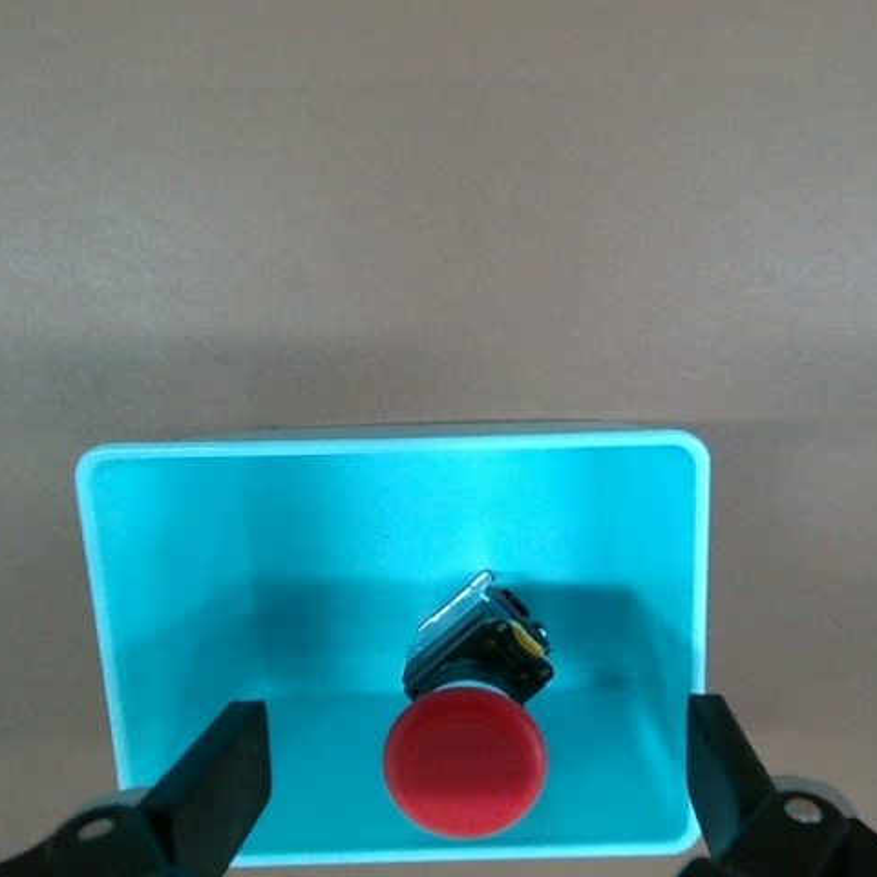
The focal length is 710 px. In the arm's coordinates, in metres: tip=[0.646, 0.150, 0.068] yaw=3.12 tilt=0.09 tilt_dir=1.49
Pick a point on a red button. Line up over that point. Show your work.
Red button: at (463, 770)
Spot straight below the gripper: (481, 714)
Error right in the image ≈ -0.005 m
Error up in the image ≈ -0.012 m
Image right, in the arm's axes = (cos(yaw), sin(yaw)) = (cos(3.12), sin(3.12)) = (-1.000, 0.022)
Image up, in the arm's axes = (-sin(yaw), cos(yaw)) = (-0.022, -1.000)
Move = error right · image right + error up · image up = -0.005 · (-1.000, 0.022) + (-0.012) · (-0.022, -1.000) = (0.005, 0.012) m
Target = tip + move = (0.646, 0.150) + (0.005, 0.012) = (0.651, 0.162) m
Length of the move = √(0.005² + 0.012²) = 0.013 m
Lined up already (within 0.02 m)? 0.013 < 0.02, so yes
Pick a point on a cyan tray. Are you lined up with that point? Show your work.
Cyan tray: at (176, 550)
Spot straight below the gripper: (481, 714)
Error right in the image ≈ -0.085 m
Error up in the image ≈ 0.031 m
Image right, in the arm's axes = (cos(yaw), sin(yaw)) = (cos(3.12), sin(3.12)) = (-1.000, 0.022)
Image up, in the arm's axes = (-sin(yaw), cos(yaw)) = (-0.022, -1.000)
Move = error right · image right + error up · image up = -0.085 · (-1.000, 0.022) + 0.031 · (-0.022, -1.000) = (0.084, -0.033) m
Target = tip + move = (0.646, 0.150) + (0.084, -0.033) = (0.730, 0.117) m
Length of the move = √(0.084² + (-0.033)²) = 0.090 m
Lined up (within 0.02 m)? 0.090 ≥ 0.02, so no
